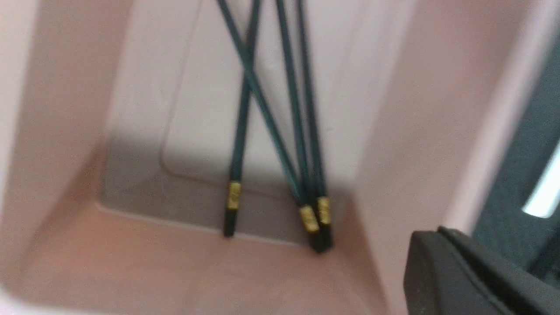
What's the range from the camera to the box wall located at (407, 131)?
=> 25 cm
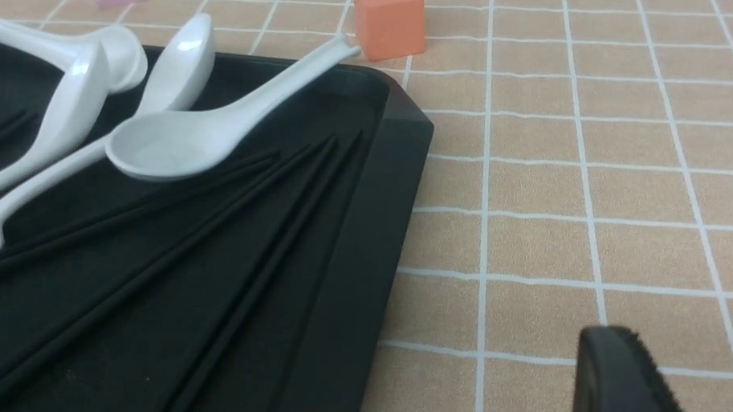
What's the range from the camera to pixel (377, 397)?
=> 27 cm
